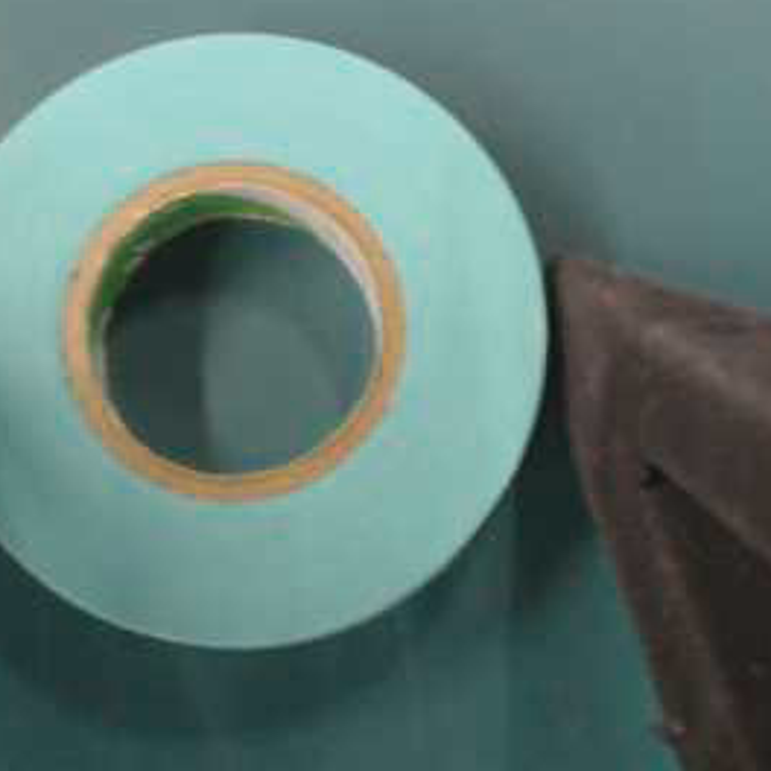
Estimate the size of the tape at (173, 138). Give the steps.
Real span ~ 5.4 cm
Edge pixels: (17, 557), (455, 120)
Apparent span = sqrt((455 - 17)**2 + (557 - 120)**2) = 619 px
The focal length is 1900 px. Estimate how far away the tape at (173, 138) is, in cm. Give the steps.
Depth = focal length * real span / apparent span = 1900 * 5.4 / 619 = 16.6 cm
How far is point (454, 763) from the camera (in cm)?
16.4
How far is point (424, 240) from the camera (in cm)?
16.4
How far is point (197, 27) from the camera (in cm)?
18.2
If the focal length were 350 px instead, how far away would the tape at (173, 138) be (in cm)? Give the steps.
Depth = focal length * real span / apparent span = 350 * 5.4 / 619 = 3.1 cm
